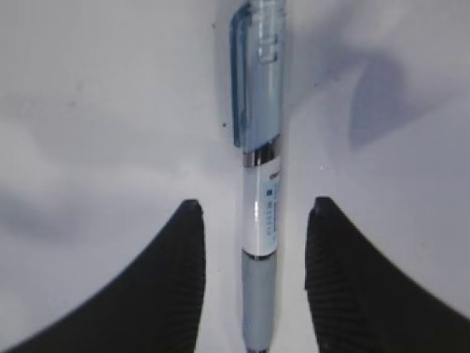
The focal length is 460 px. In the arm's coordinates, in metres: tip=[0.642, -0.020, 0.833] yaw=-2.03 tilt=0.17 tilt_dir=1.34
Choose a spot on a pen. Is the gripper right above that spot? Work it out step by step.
Pen: at (263, 152)
Where the gripper would land: (262, 167)
Offset right in the picture: about 0.000 m
Offset up in the picture: about 0.006 m
Picture right, in the arm's axes = (cos(yaw), sin(yaw)) = (cos(-2.03), sin(-2.03)) = (-0.443, -0.896)
Picture up, in the arm's axes = (-sin(yaw), cos(yaw)) = (0.896, -0.443)
Move = offset right * picture right + offset up * picture up = 0.000 * (-0.443, -0.896) + 0.006 * (0.896, -0.443) = (0.005, -0.003) m
Goal = tip + move = (0.642, -0.020) + (0.005, -0.003) = (0.647, -0.023) m
Length of the move = sqrt(0.005^2 + (-0.003)^2) = 0.006 m
Lined up (within 0.02 m)? 0.006 < 0.02, so yes
